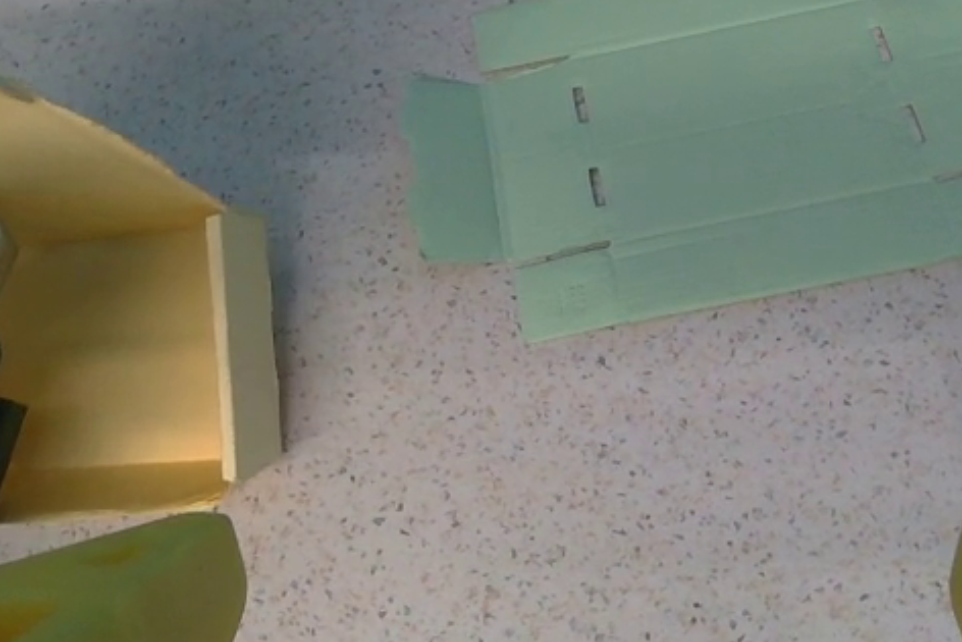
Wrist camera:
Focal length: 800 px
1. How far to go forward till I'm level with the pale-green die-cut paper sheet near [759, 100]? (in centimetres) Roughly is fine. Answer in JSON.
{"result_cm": 30}
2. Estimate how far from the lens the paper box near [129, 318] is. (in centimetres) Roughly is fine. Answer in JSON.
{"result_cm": 36}
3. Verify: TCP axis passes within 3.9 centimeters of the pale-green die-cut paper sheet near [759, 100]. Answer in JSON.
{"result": false}
